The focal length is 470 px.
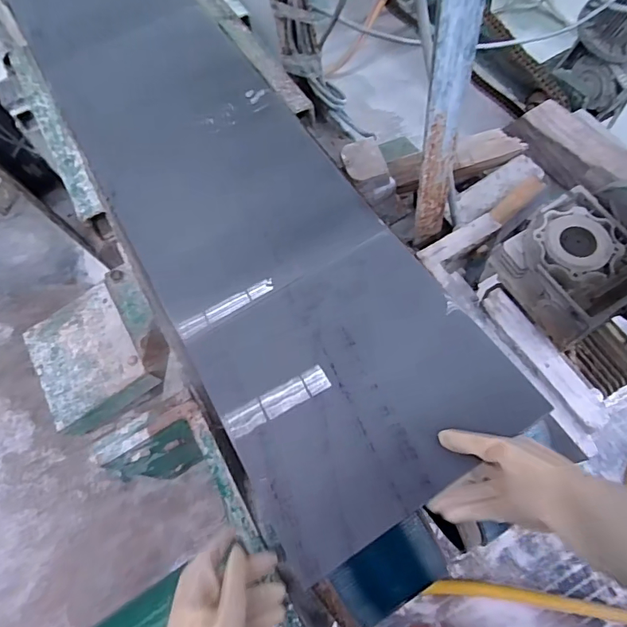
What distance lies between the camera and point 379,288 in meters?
0.576

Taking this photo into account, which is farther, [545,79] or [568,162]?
[545,79]

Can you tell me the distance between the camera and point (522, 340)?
57.2cm

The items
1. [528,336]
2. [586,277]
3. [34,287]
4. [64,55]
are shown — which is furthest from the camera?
[34,287]

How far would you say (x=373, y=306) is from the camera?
0.568 meters

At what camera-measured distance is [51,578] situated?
1.232 metres

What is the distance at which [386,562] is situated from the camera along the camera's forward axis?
512 millimetres

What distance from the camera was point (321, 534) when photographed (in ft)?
1.520

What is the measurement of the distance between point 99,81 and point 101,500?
1039 mm

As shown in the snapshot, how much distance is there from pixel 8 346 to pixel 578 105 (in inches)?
70.04

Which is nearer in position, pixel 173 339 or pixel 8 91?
pixel 173 339

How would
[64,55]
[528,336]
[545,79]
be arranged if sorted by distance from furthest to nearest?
[545,79]
[64,55]
[528,336]

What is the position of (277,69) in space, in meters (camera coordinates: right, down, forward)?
(-0.061, -0.419, 0.793)

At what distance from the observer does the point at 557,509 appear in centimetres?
40.9

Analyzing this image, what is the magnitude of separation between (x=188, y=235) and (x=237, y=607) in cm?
45.8

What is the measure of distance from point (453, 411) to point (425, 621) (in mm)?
823

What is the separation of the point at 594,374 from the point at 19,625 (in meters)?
1.402

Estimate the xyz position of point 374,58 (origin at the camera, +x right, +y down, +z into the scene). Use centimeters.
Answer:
(22.8, -94.7, 169.6)

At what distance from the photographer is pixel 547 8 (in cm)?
175.4

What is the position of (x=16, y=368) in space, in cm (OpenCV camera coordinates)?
(-89.8, 16.3, 147.7)

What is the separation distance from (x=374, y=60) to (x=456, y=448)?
1.639 m

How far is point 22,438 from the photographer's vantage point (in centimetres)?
135.2
